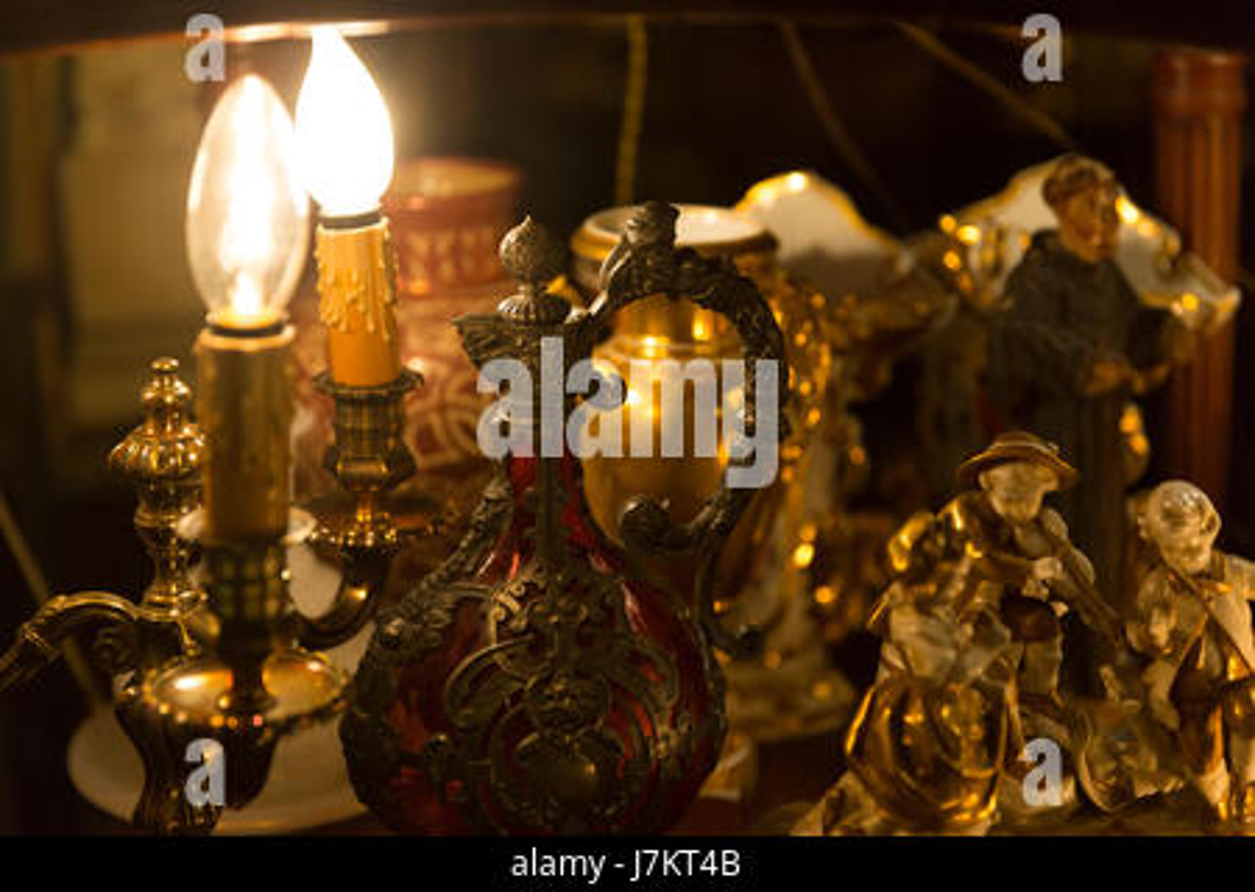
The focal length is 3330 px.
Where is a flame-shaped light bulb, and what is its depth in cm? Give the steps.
Location: (246, 210)
Endpoints: (246, 327), (249, 76)
Size in pixels = √((249 − 246)² + (327 − 76)²) = 251 px
Physical size ≈ 8.1 cm
Depth = focal length × physical size ÷ size in pixels = 3330 × 8.1 ÷ 251 = 107.5 cm
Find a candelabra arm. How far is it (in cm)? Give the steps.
Location: (369, 519)
Endpoints: (341, 642), (377, 388)
Size in pixels = √((377 − 341)² + (642 − 388)²) = 257 px
Physical size ≈ 9.2 cm
Depth = focal length × physical size ÷ size in pixels = 3330 × 9.2 ÷ 257 = 119.2 cm
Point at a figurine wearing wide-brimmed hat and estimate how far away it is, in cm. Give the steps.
Location: (969, 656)
Endpoints: (913, 829), (1036, 436)
Size in pixels = √((1036 − 913)² + (829 − 436)²) = 412 px
Physical size ≈ 15.5 cm
Depth = focal length × physical size ÷ size in pixels = 3330 × 15.5 ÷ 412 = 125.3 cm
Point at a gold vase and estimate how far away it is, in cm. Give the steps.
Location: (690, 480)
Endpoints: (684, 207), (796, 731)
Size in pixels = √((796 − 684)² + (731 − 207)²) = 536 px
Physical size ≈ 23.8 cm
Depth = focal length × physical size ÷ size in pixels = 3330 × 23.8 ÷ 536 = 147.9 cm
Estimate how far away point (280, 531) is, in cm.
107.5
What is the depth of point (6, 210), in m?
1.741
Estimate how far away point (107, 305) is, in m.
1.767
